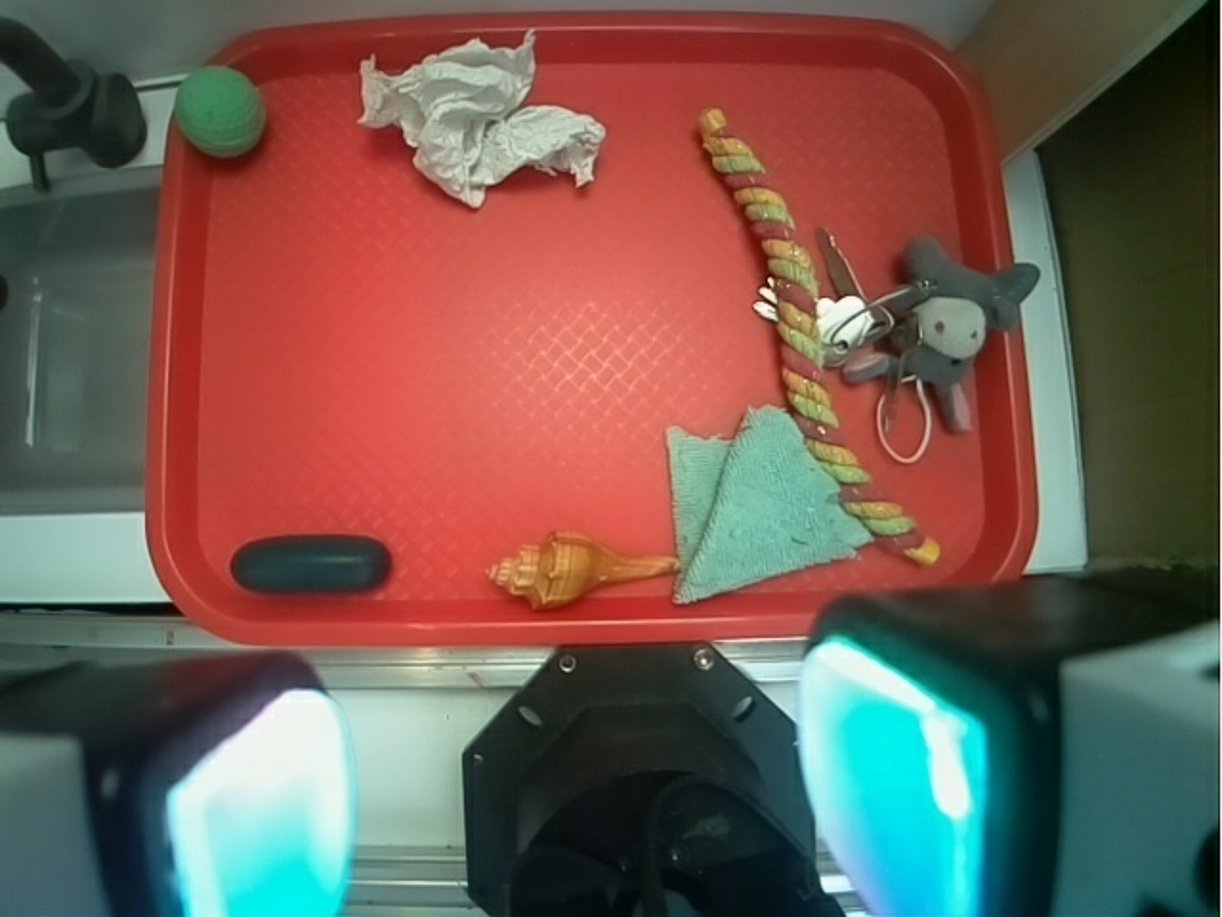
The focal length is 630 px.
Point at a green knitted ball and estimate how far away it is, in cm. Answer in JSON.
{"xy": [218, 107], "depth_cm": 27.2}
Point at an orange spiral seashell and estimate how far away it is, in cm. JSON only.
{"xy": [566, 570], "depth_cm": 25.4}
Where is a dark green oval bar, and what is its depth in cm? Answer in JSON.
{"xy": [312, 562], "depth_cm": 25.7}
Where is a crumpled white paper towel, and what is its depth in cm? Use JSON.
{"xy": [480, 125], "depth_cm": 27.7}
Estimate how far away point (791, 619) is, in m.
0.268
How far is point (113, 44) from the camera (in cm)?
28.2
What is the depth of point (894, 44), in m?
0.294
